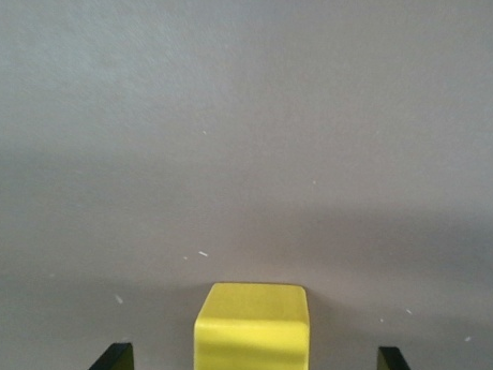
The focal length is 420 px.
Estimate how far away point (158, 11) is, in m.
0.202
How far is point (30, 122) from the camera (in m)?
0.212
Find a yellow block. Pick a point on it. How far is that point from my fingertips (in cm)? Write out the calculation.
Where the fingertips would meet: pixel (259, 356), depth ≈ 16.4 cm
Yellow block: pixel (251, 354), depth ≈ 17.7 cm
Forward = object depth - fingertip depth = 17.7 - 16.4 = 1.3 cm
Right of the fingertips ≈ -0.4 cm
Down from the fingertips ≈ 0.4 cm
Total distance = √(forward² + right² + down²) = √(1.3² + (-0.4)² + 0.4²) = 1.4 cm
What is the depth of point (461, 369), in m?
0.229
